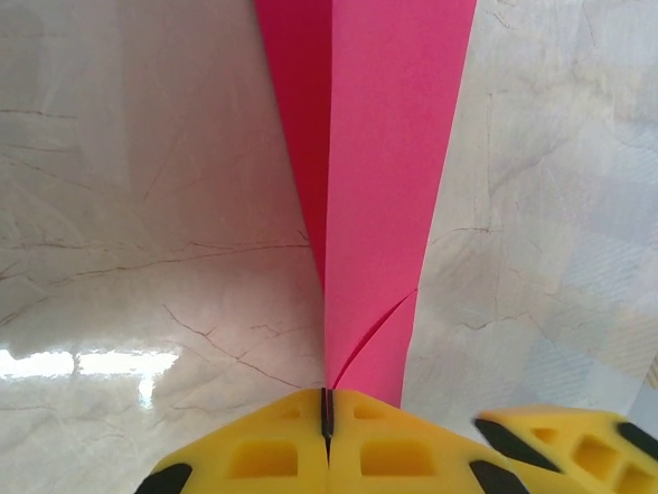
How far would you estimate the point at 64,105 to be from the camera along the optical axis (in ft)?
0.271

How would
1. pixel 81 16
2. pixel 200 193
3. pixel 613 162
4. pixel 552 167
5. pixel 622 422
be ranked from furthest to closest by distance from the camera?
1. pixel 613 162
2. pixel 552 167
3. pixel 622 422
4. pixel 200 193
5. pixel 81 16

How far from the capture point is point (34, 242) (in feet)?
0.284

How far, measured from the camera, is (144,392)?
11.3 centimetres

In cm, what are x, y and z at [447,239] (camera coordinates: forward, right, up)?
(17.6, 4.7, 0.3)

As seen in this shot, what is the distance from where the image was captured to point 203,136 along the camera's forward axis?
10.1 cm

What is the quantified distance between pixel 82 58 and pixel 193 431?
10.0cm

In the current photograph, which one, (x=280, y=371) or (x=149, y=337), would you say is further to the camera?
(x=280, y=371)

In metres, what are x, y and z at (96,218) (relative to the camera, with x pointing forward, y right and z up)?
(0.093, -0.049, 0.006)

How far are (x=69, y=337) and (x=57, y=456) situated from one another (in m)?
0.031

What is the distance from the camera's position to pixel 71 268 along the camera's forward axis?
0.303 ft

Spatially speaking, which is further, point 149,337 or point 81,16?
point 149,337

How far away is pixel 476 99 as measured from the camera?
160 millimetres

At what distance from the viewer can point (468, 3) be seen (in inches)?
5.56

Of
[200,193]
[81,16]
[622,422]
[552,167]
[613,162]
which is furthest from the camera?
[613,162]

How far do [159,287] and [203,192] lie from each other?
0.025m

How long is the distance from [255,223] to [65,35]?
0.190 ft

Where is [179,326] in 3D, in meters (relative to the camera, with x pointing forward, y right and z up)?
(0.113, -0.039, -0.021)

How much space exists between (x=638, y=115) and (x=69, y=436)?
317mm

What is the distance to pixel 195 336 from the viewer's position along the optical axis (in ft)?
0.384

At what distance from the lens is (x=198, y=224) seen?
108mm

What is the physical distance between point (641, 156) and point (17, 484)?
35.0cm

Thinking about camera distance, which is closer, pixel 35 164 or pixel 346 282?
pixel 35 164
